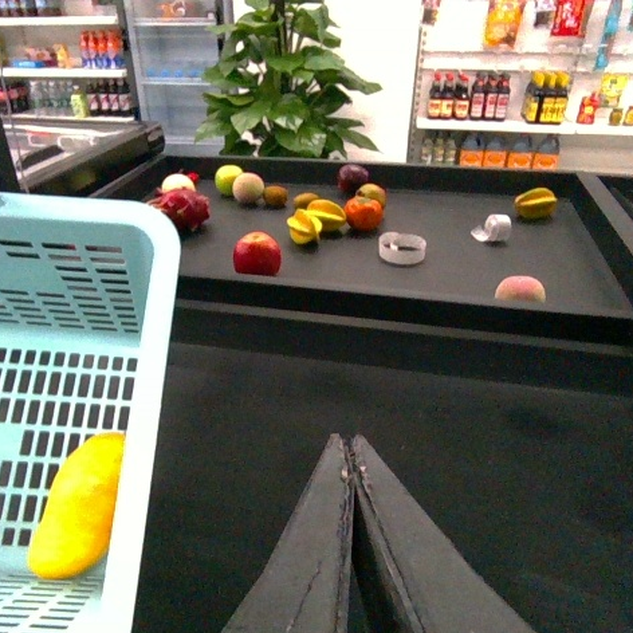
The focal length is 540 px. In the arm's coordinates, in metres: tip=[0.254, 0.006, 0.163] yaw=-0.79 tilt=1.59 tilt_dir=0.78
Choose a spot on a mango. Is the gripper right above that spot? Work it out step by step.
Mango: at (77, 507)
Where the gripper would land: below the picture
Gap right in the picture ≈ -0.188 m
Gap up in the picture ≈ 0.225 m
Picture right, in the arm's axes = (cos(yaw), sin(yaw)) = (cos(-0.79), sin(-0.79)) = (0.704, -0.710)
Picture up, in the arm's axes = (-sin(yaw), cos(yaw)) = (0.710, 0.704)
Move = gap right × picture right + gap up × picture up = -0.188 × (0.704, -0.710) + 0.225 × (0.710, 0.704) = (0.027, 0.292) m
Target = tip + move = (0.254, 0.006) + (0.027, 0.292) = (0.281, 0.298) m
Length of the move = √(0.027² + 0.292²) = 0.293 m
Lined up (within 0.02 m)? 0.293 ≥ 0.02, so no
